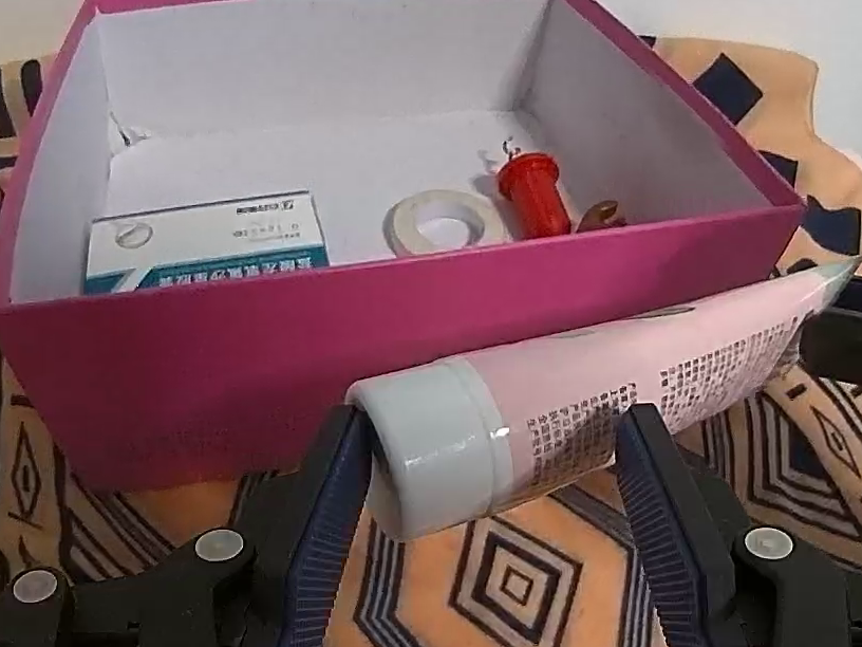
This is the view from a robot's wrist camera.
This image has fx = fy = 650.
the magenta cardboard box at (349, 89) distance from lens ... 40 cm
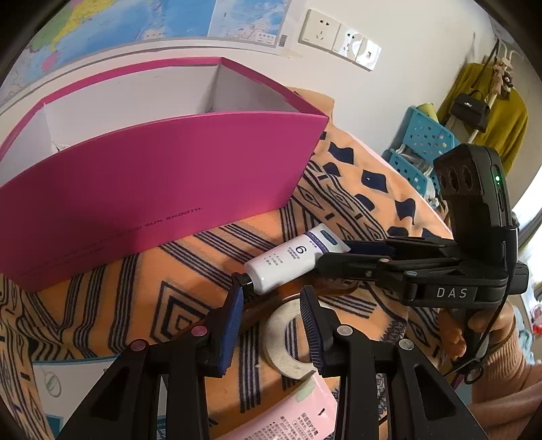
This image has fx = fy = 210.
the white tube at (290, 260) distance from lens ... 14 cm
